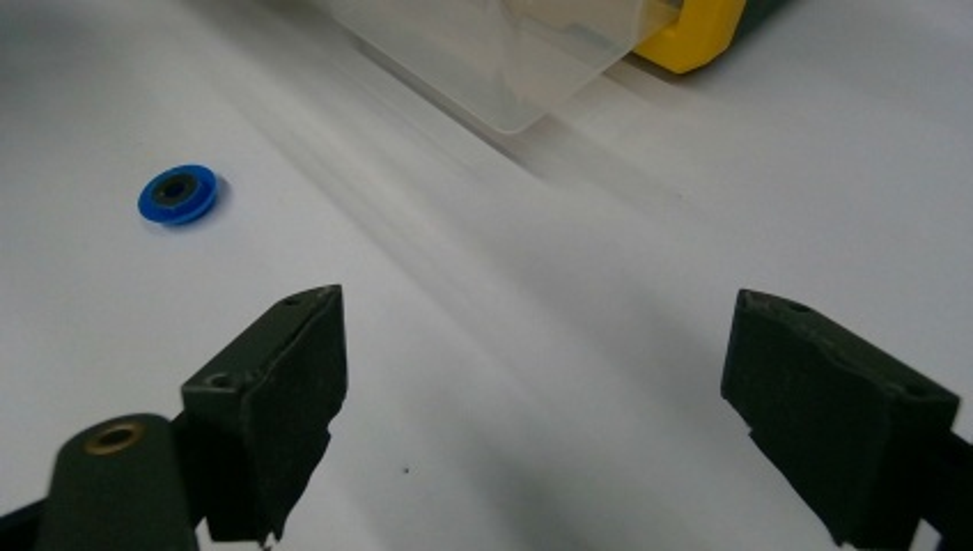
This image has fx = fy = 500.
**Teleop here, how wide is the blue disc so I can set the jaws?**
1.1 in.

